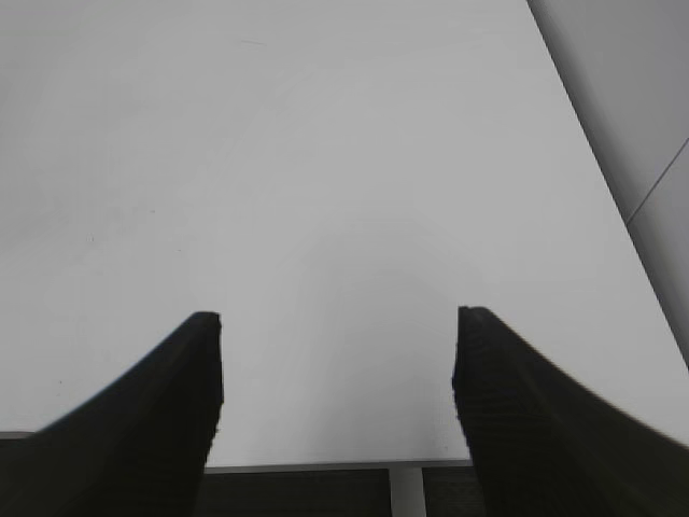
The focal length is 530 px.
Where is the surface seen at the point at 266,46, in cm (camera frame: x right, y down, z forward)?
(-8.7, -20.8, 57.3)

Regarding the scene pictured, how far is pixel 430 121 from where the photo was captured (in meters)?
0.51

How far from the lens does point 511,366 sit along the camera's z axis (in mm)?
91

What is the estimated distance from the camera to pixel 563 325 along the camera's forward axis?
15.28 inches

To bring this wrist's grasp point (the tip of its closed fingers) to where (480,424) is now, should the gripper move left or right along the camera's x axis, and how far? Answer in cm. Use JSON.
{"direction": "right", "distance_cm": 2.8}

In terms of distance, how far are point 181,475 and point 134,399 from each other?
21 mm

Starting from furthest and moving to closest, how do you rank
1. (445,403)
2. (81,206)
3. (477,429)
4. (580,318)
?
(81,206)
(580,318)
(445,403)
(477,429)

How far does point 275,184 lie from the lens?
46.1cm

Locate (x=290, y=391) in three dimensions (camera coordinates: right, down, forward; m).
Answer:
(-0.038, 0.102, 0.354)

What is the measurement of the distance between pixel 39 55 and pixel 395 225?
1.373 feet

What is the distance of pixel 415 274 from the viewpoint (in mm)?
411

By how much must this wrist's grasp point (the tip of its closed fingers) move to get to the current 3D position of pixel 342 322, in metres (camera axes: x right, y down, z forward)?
(-0.002, 0.036, 0.264)

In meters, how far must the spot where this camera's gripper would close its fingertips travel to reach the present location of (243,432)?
0.25

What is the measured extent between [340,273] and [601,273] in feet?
0.67

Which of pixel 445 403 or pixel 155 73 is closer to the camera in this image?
pixel 445 403

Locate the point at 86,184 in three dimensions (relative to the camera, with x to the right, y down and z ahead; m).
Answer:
(-0.222, -0.046, 0.454)

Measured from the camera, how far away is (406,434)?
13.41 inches

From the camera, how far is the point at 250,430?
1.113 ft

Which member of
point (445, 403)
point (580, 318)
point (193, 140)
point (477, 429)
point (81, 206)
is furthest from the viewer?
point (193, 140)

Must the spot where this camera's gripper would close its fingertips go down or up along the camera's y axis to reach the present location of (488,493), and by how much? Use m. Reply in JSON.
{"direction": "down", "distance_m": 0.024}

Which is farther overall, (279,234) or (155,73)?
(155,73)

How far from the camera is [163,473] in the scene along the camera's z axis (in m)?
0.08

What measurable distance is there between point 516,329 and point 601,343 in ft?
0.20

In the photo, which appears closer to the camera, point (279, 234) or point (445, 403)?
point (445, 403)

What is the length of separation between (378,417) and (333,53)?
38.9 centimetres

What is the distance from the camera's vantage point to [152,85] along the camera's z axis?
1.744 feet

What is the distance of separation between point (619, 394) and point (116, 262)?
1.231ft
